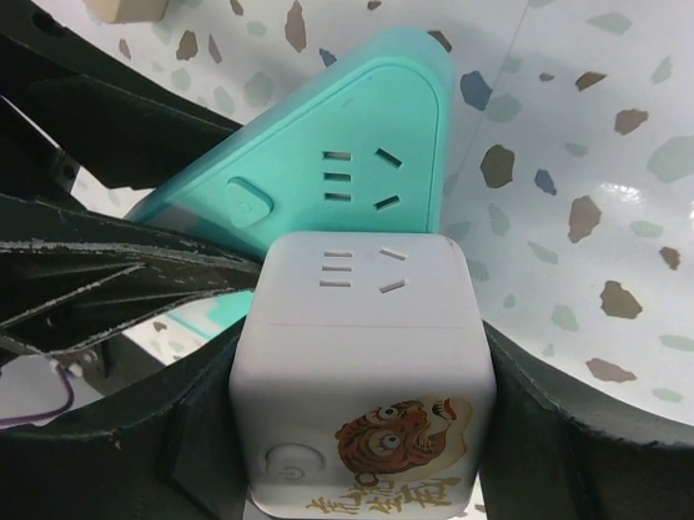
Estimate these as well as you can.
[request] Can you tell how far point [292, 106] is from the camera?
[reply] about 13.1 cm
[request] From where this photo was taken, how far away is point [648, 117]?
[reply] about 16.8 cm
[request] Let me know the depth of point [142, 341].
[reply] about 45.9 cm
[request] depth from camera for point [76, 212]
[reply] about 13.4 cm
[request] Point [427, 115] — depth?
[reply] about 12.2 cm
[request] How far does point [448, 390] lie from the point of view of this shot?
[reply] about 9.7 cm
[request] Camera distance of point [323, 385]?
[reply] about 9.8 cm
[request] need distance point [292, 106] to point [427, 115]
[reply] about 3.6 cm
